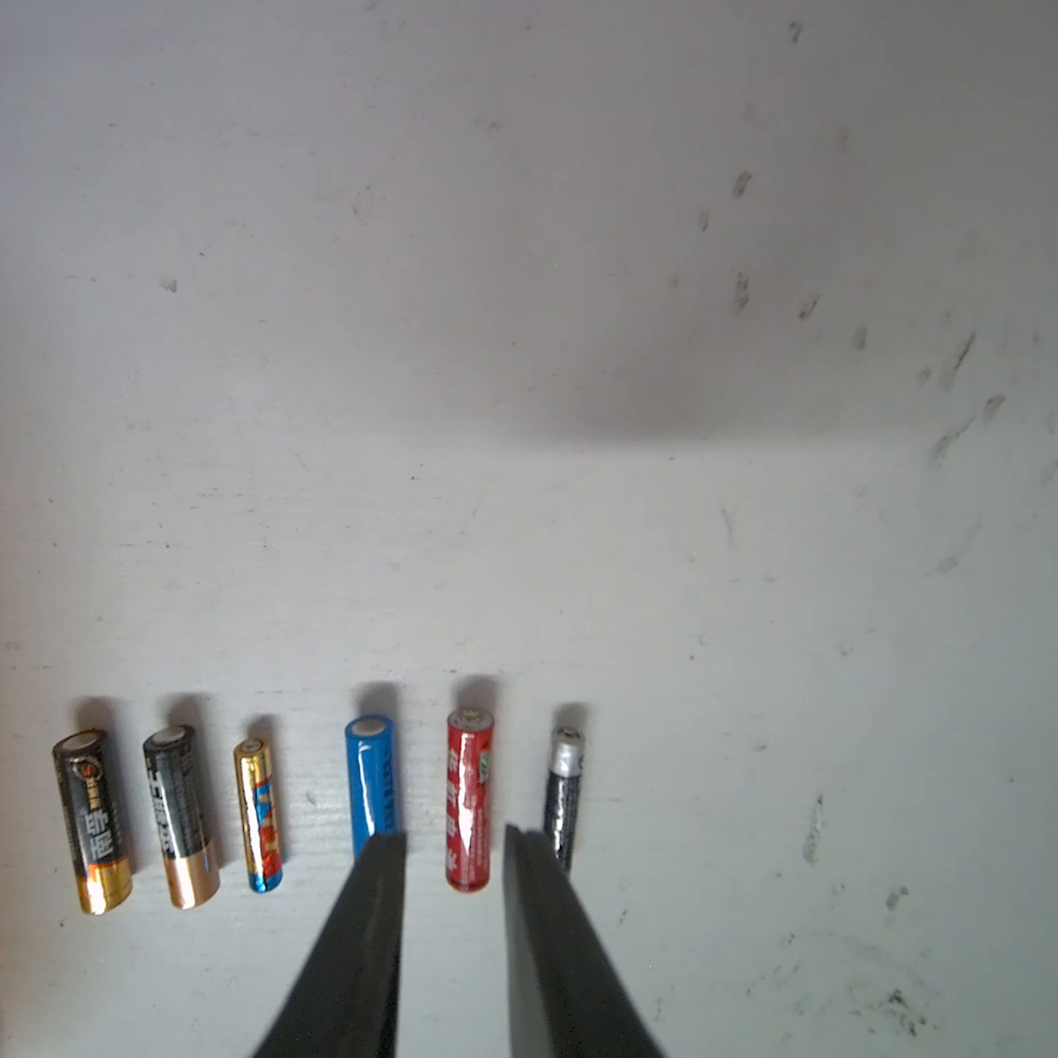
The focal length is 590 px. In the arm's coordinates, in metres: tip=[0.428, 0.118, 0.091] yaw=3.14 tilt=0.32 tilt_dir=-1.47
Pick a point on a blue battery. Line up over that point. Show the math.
Blue battery: at (372, 729)
Where the gripper would land: (455, 674)
Error right in the picture ≈ -0.022 m
Error up in the picture ≈ -0.012 m
Picture right, in the arm's axes = (cos(yaw), sin(yaw)) = (cos(3.14), sin(3.14)) = (-1.000, 0.002)
Picture up, in the arm's axes = (-sin(yaw), cos(yaw)) = (-0.002, -1.000)
Move = error right × picture right + error up × picture up = -0.022 × (-1.000, 0.002) + (-0.012) × (-0.002, -1.000) = (0.022, 0.012) m
Target = tip + move = (0.428, 0.118) + (0.022, 0.012) = (0.450, 0.130) m
Distance to move = √(0.022² + 0.012²) = 0.025 m
Lined up before moving (within 0.02 m)? 0.025 ≥ 0.02, so no
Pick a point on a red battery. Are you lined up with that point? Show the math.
Red battery: at (473, 721)
Where the gripper would land: (455, 674)
Error right in the picture ≈ 0.005 m
Error up in the picture ≈ -0.009 m
Picture right, in the arm's axes = (cos(yaw), sin(yaw)) = (cos(3.14), sin(3.14)) = (-1.000, 0.002)
Picture up, in the arm's axes = (-sin(yaw), cos(yaw)) = (-0.002, -1.000)
Move = error right × picture right + error up × picture up = 0.005 × (-1.000, 0.002) + (-0.009) × (-0.002, -1.000) = (-0.005, 0.009) m
Target = tip + move = (0.428, 0.118) + (-0.005, 0.009) = (0.423, 0.127) m
Distance to move = √((-0.005)² + 0.009²) = 0.010 m
Lined up (within 0.02 m)? 0.010 < 0.02, so yes
